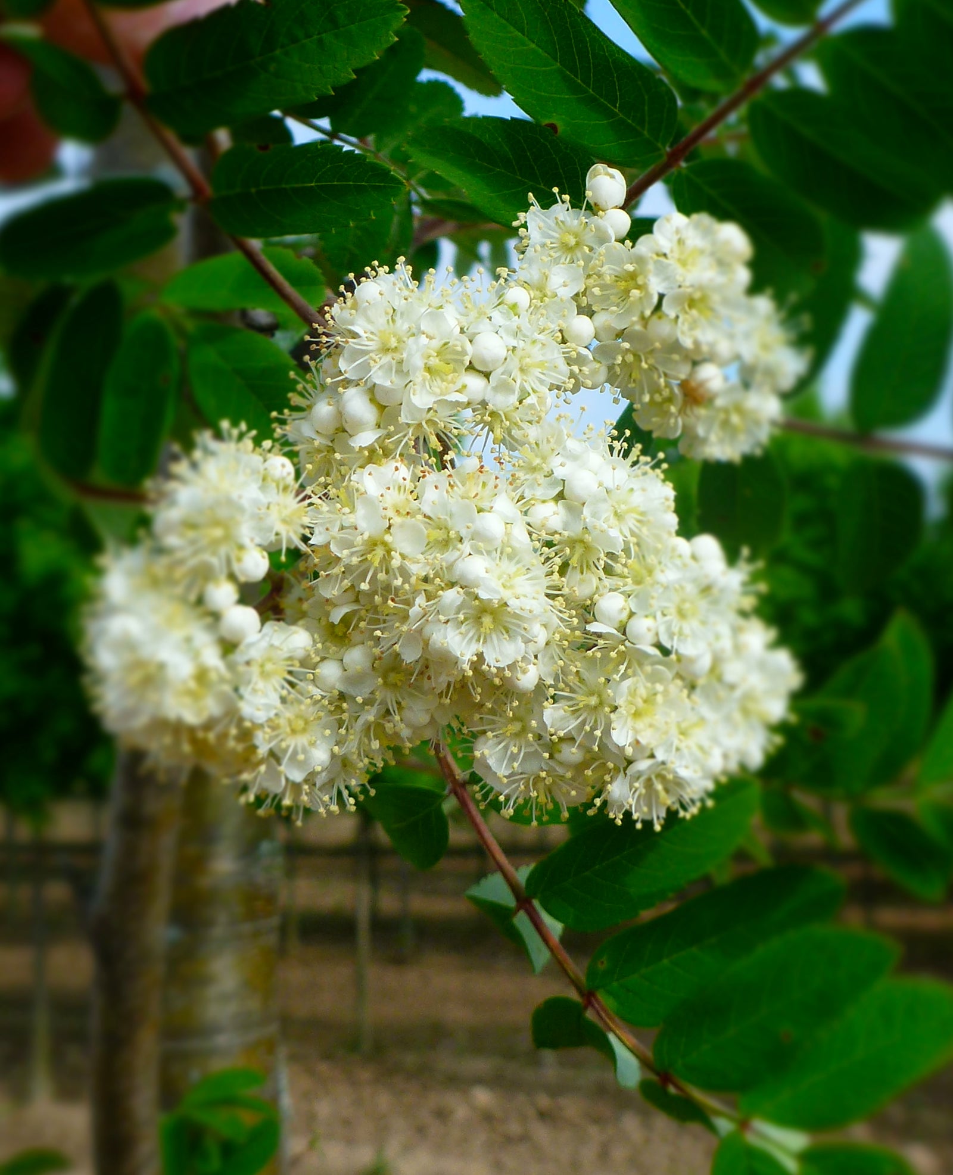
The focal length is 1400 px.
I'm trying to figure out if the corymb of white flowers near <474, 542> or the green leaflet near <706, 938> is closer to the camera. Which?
The corymb of white flowers
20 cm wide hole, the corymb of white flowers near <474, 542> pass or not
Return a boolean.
True
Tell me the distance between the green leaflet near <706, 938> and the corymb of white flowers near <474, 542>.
2.3 in
